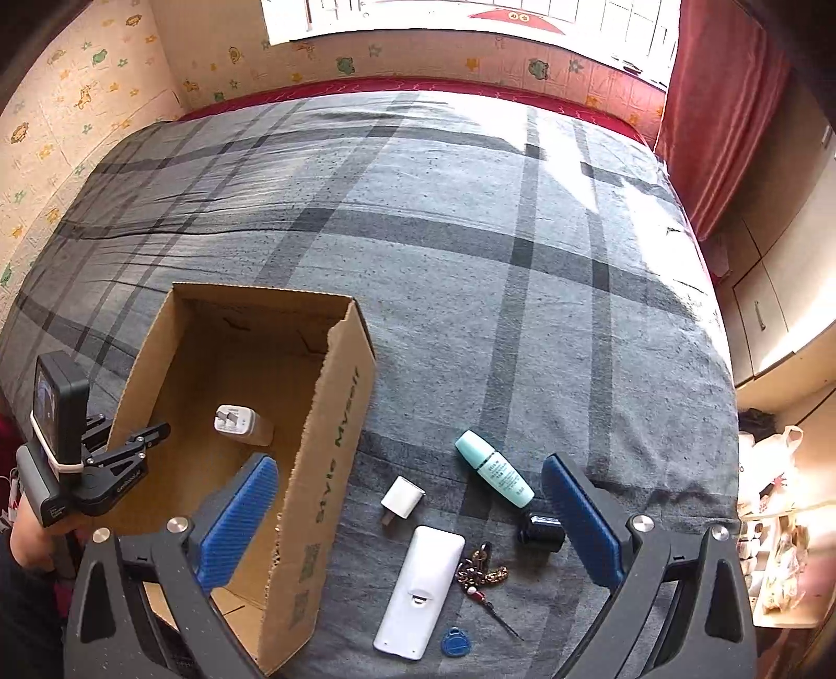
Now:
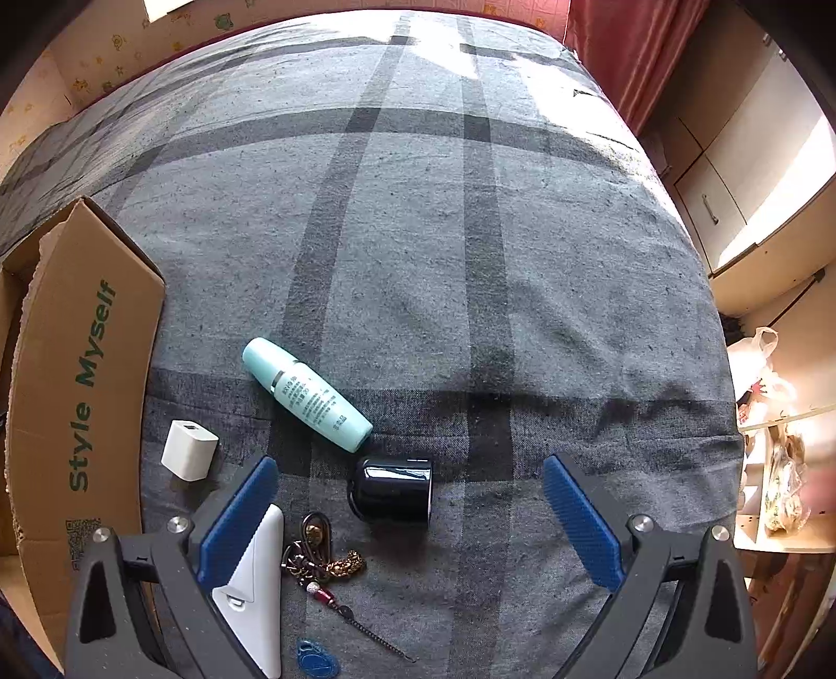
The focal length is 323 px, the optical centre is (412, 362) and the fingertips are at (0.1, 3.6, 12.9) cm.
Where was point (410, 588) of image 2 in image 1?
[530, 591]
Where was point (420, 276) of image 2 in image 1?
[565, 403]
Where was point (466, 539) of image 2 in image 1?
[568, 562]
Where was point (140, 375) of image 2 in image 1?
[357, 436]
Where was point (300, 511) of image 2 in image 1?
[475, 541]
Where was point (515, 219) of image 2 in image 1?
[620, 365]
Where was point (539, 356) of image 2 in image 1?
[622, 460]
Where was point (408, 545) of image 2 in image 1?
[537, 564]
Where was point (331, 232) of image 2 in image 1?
[510, 359]
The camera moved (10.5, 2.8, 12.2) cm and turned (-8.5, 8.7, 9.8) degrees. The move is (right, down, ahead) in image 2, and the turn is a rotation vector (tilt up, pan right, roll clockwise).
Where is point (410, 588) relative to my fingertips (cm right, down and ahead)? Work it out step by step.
Match in image 1: (530, 591)
Lens distortion: too large to triangulate
Estimated depth ≈ 15.0 cm
Right of the camera ≈ -0.1 cm
Down from the camera ≈ 12.8 cm
Offset = (right, down, depth) - fingertips = (-0.1, 12.8, 15.0) - (0.1, 3.6, 12.9) = (-0.2, 9.2, 2.1) cm
Between the fingers? no
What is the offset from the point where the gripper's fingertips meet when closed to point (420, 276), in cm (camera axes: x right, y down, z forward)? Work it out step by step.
Match in image 1: (565, 403)
Lens distortion: too large to triangulate
Estimated depth ≈ 20.3 cm
Right of the camera = (x - centre x) × depth / focal length = (420 - 412) × 20.3 / 323 = 0.5 cm
Down from the camera = (y - centre y) × depth / focal length = (276 - 362) × 20.3 / 323 = -5.4 cm
Offset = (right, down, depth) - fingertips = (0.5, -5.4, 20.3) - (0.1, 3.6, 12.9) = (0.4, -9.0, 7.4) cm
Between the fingers? no
